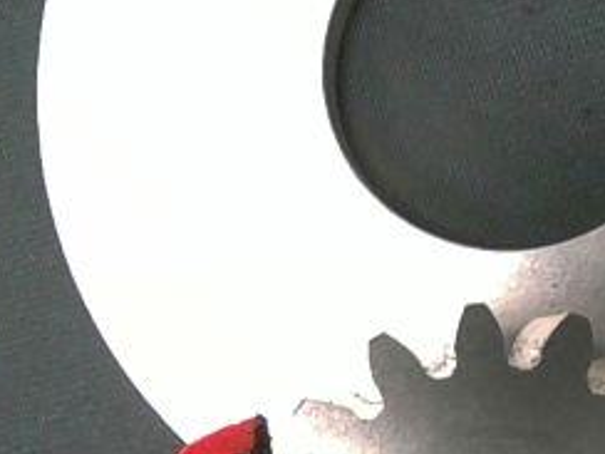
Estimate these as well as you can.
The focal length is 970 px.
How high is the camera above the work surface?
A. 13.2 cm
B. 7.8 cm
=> A. 13.2 cm
